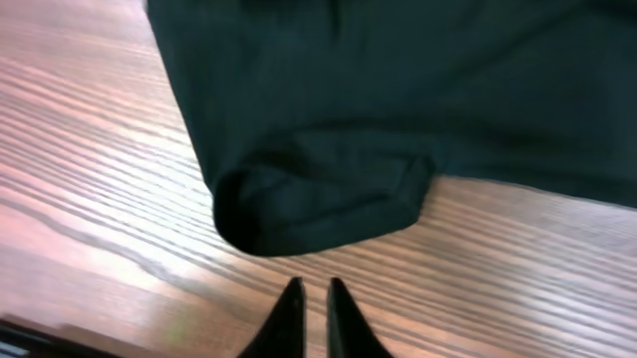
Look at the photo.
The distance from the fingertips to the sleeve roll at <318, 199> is 11 cm.
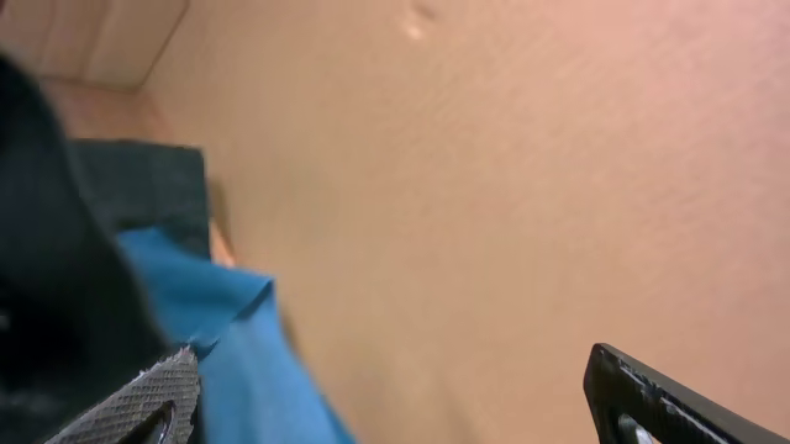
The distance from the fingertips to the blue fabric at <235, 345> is 16 cm.
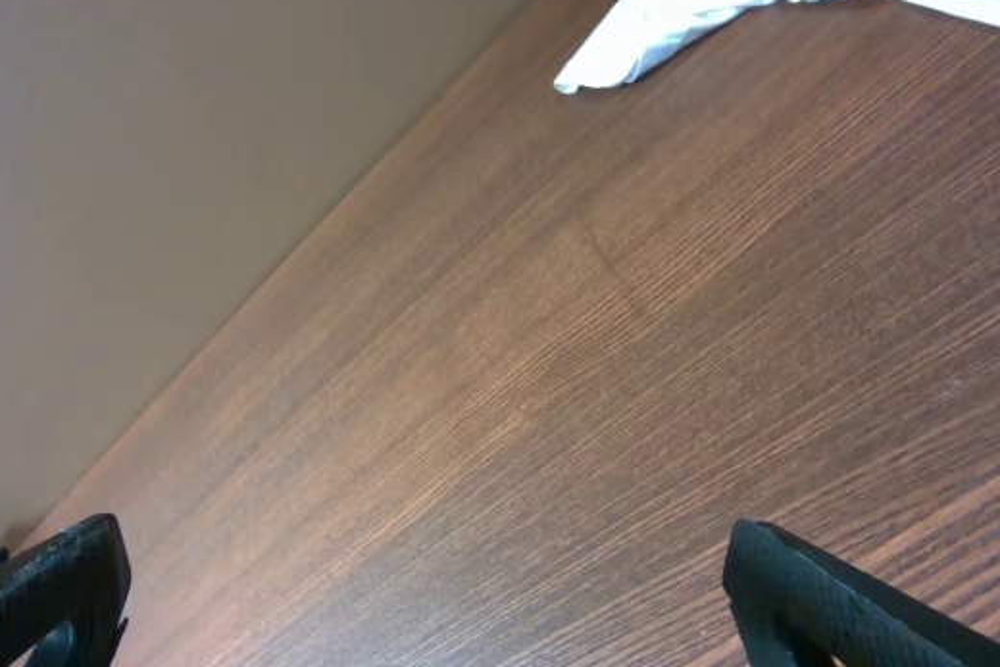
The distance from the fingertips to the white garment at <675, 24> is 36 cm.
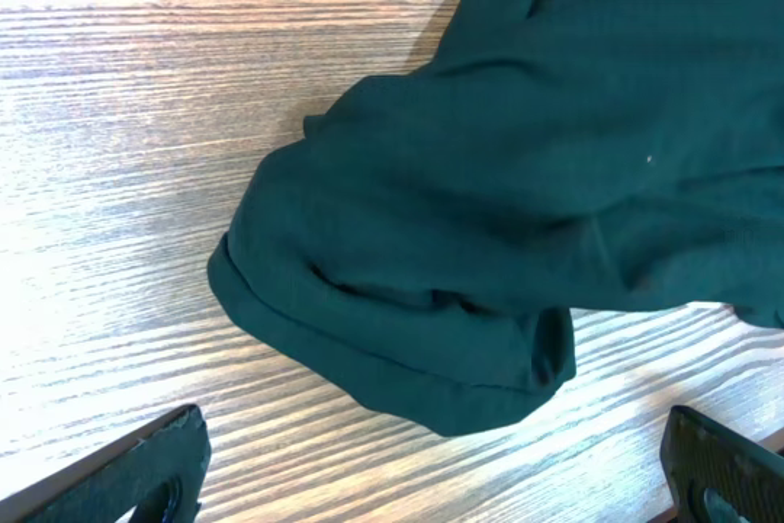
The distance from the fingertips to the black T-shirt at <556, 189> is 17 cm.
